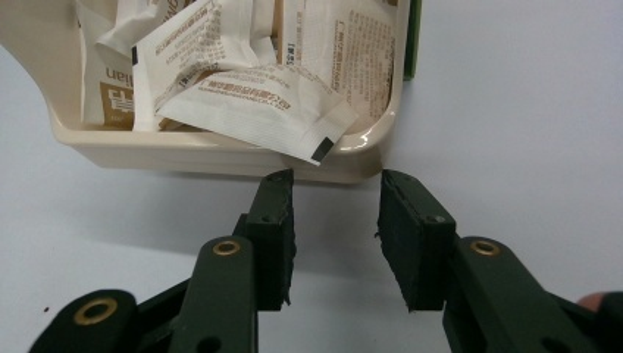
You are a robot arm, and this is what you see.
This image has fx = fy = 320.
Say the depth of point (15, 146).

22.3 centimetres

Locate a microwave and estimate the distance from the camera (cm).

Not visible

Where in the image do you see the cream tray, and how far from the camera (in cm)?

(221, 150), 9.6 centimetres

